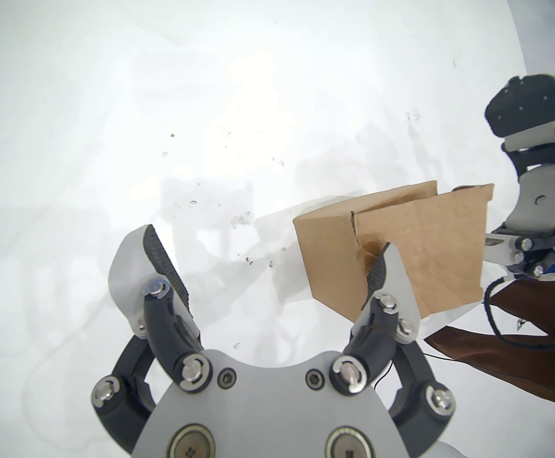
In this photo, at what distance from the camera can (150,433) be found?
4.5cm

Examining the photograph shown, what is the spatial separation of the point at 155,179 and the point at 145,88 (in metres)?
0.068

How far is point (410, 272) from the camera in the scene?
0.424ft

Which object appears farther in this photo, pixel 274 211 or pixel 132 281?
pixel 274 211

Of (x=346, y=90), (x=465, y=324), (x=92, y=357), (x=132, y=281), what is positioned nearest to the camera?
(x=132, y=281)

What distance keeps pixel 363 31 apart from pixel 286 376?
31.7 centimetres

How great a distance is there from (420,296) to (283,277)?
0.105m

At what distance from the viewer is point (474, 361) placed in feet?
2.384

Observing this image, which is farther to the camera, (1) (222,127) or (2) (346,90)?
(2) (346,90)

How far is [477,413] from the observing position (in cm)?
165.6

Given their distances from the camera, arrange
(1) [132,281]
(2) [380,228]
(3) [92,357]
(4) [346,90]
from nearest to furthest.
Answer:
(1) [132,281]
(2) [380,228]
(3) [92,357]
(4) [346,90]

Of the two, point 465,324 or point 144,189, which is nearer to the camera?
point 144,189

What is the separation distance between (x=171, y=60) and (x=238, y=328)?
0.732ft

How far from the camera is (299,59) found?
7.37 inches

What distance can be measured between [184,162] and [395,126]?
0.232m

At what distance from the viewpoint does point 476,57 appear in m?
0.286

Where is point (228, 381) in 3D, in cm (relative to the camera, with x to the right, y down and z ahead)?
(-1.1, 4.1, 5.7)

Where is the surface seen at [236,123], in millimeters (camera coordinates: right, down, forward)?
(-27, -91, 171)

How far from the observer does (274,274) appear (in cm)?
18.9

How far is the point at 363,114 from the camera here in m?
0.215

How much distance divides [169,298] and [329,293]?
0.129 m

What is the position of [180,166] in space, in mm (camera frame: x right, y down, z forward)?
(-68, -52, 159)

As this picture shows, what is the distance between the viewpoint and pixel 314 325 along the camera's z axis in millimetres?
205
